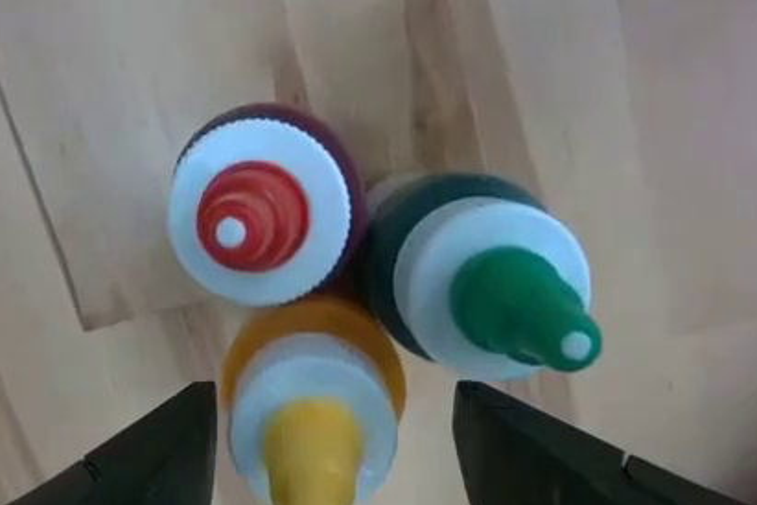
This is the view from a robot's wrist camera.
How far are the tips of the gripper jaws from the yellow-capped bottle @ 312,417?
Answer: 2.2 centimeters from the fingertips.
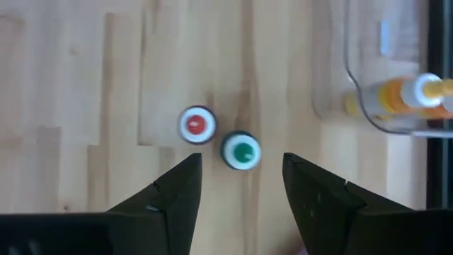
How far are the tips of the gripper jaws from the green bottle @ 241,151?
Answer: 6.8 centimeters from the fingertips.
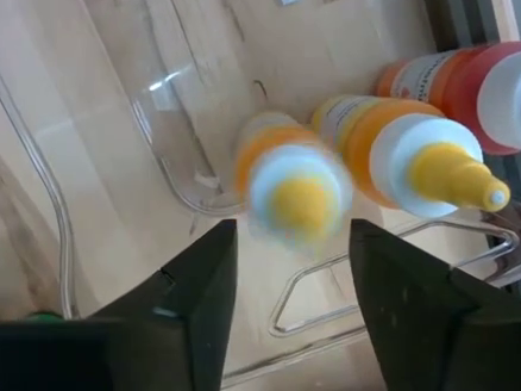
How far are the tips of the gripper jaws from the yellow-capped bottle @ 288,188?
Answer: 2.0 centimeters from the fingertips.
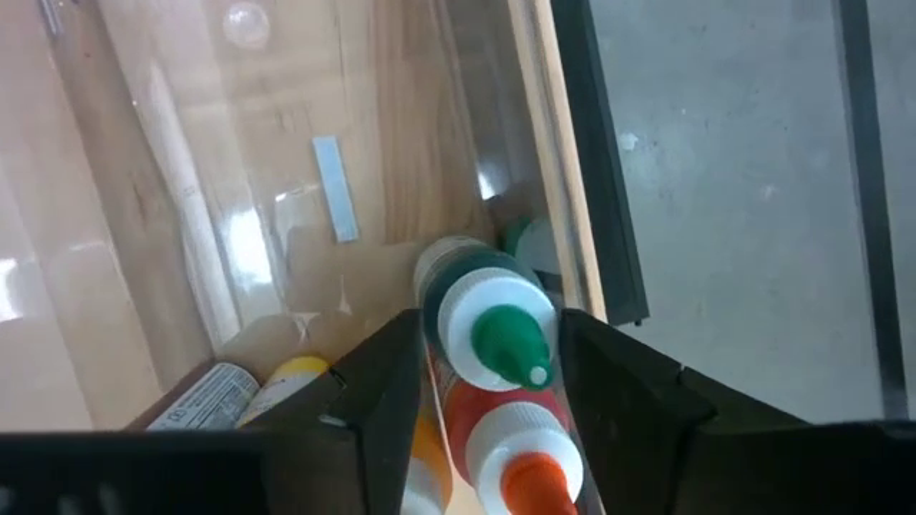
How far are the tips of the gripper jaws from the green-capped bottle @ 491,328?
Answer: 0.9 centimeters from the fingertips.
